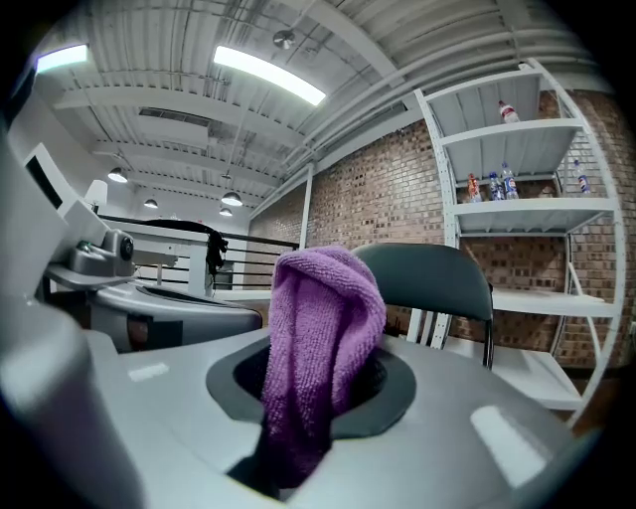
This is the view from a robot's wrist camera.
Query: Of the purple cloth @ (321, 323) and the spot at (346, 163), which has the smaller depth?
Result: Closer: the purple cloth @ (321, 323)
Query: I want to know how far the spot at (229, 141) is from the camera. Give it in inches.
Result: 88.5 in.
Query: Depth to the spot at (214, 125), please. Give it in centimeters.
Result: The depth is 188.7 cm.
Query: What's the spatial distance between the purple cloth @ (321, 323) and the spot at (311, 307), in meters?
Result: 0.009 m
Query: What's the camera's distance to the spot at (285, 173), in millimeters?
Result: 3669 mm or so.
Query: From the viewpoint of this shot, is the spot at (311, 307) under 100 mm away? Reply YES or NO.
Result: YES.
